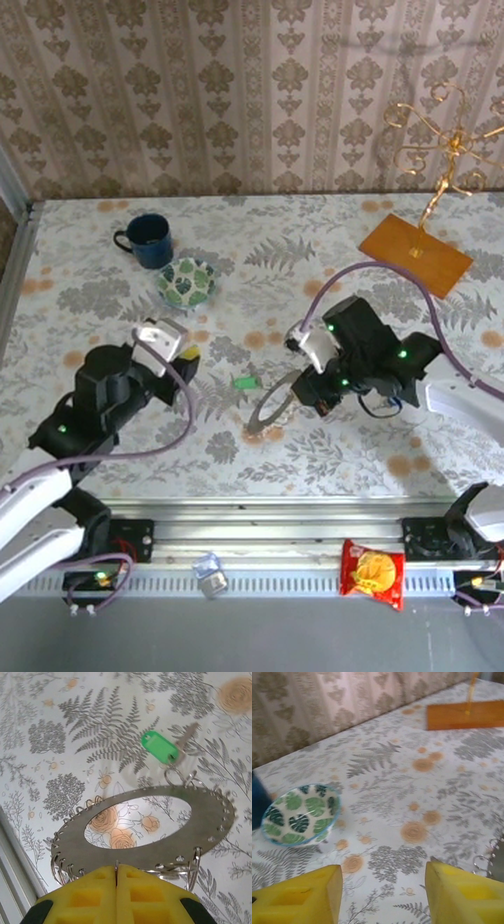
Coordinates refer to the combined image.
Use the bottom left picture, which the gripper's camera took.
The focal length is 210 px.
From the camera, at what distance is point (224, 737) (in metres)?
0.21

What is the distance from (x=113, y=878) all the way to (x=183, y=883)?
152 millimetres

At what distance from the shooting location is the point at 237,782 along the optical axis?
205 mm

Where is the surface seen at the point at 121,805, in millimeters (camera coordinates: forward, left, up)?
(233, 5, -9)

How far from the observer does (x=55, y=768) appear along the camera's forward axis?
26.7 cm

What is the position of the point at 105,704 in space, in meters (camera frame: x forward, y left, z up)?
(0.262, 0.026, 0.121)

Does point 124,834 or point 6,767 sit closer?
point 124,834

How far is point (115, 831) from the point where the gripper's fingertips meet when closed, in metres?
0.14

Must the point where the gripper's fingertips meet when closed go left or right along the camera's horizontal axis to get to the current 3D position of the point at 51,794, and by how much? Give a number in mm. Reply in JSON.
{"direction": "left", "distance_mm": 93}

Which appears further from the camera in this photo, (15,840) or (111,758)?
(15,840)

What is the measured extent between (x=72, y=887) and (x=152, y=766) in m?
0.18

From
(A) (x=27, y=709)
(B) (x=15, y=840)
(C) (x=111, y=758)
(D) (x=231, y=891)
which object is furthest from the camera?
(A) (x=27, y=709)

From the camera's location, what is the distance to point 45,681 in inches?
11.76

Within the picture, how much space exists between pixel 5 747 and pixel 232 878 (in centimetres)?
33.7

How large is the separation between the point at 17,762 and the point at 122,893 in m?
0.28

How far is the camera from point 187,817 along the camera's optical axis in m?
0.21

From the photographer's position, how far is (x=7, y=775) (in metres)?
0.29

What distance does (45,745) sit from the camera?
0.915 feet

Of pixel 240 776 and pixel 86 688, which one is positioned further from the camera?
pixel 86 688

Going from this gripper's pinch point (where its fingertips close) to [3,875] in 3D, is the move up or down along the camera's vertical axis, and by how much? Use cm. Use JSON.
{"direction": "down", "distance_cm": 7.0}

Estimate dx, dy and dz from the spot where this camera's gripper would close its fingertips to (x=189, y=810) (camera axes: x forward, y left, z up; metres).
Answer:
(0.119, -0.069, 0.023)

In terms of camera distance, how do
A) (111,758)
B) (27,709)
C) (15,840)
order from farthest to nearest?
(27,709), (15,840), (111,758)

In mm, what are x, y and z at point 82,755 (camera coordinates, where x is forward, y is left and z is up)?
(259, 56, 54)

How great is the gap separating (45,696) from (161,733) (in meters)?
0.19

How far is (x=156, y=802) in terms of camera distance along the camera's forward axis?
0.22 meters

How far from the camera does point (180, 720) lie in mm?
231

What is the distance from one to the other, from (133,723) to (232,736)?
0.11 m
